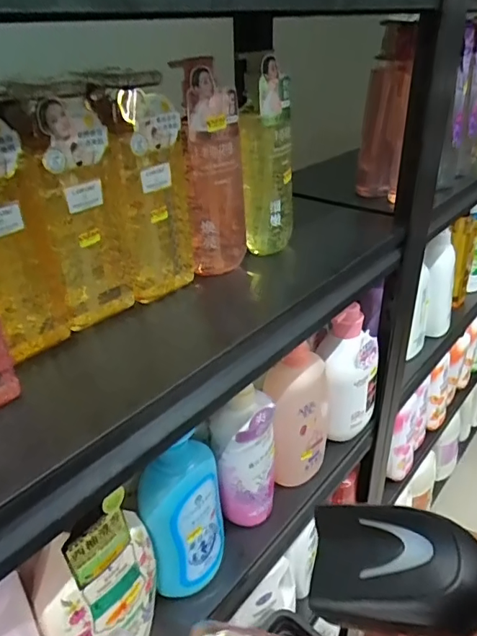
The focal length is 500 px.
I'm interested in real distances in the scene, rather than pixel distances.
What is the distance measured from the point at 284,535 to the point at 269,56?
0.590 meters

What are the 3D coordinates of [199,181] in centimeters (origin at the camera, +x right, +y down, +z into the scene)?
(-4.1, -14.2, 51.6)

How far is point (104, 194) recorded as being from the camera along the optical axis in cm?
46.1

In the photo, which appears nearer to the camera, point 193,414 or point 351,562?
point 351,562

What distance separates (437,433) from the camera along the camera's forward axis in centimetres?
131.3

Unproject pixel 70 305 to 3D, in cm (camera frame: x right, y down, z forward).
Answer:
(-16.1, -1.2, 47.4)

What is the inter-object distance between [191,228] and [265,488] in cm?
34.4

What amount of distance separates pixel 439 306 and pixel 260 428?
621 mm

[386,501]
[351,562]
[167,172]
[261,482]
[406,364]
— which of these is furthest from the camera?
[386,501]

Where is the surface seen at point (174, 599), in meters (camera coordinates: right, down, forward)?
(-0.075, 0.329, 0.579)

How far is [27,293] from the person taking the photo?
17.05 inches

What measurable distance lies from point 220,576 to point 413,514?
39.7cm

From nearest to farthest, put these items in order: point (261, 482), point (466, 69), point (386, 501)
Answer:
point (261, 482) < point (466, 69) < point (386, 501)

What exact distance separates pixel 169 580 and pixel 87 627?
131 millimetres

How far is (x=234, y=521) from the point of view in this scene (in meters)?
0.668

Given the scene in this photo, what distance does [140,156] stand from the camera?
45.4 centimetres

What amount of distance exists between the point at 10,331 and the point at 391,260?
463 millimetres

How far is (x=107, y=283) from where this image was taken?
0.497 m

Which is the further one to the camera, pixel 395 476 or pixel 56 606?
pixel 395 476

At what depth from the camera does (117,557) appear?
0.471 m

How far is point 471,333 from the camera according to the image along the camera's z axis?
4.280 ft

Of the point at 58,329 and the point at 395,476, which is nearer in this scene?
the point at 58,329

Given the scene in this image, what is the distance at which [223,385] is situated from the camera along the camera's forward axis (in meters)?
0.447
